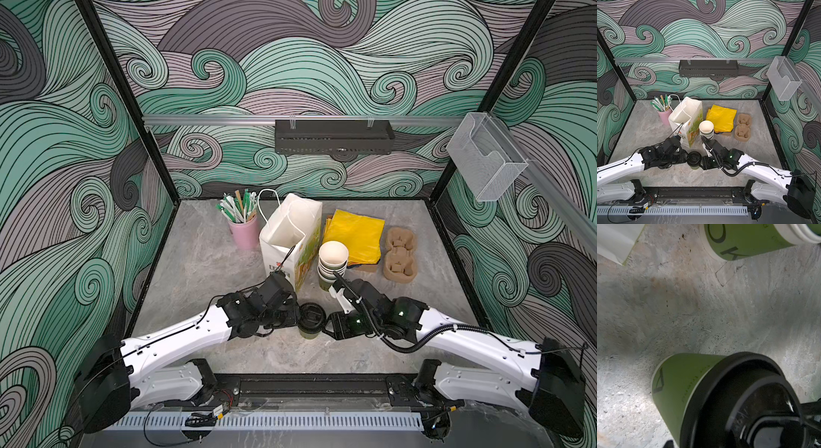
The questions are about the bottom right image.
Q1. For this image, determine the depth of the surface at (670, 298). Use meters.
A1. 0.199 m.

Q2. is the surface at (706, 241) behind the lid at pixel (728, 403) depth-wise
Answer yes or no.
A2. Yes.

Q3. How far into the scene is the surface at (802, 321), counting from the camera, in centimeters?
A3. 35.0 cm.

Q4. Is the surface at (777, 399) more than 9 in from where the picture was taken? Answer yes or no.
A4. No.

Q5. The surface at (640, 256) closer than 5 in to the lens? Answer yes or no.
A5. No.

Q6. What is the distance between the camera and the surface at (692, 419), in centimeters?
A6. 9.6 cm.

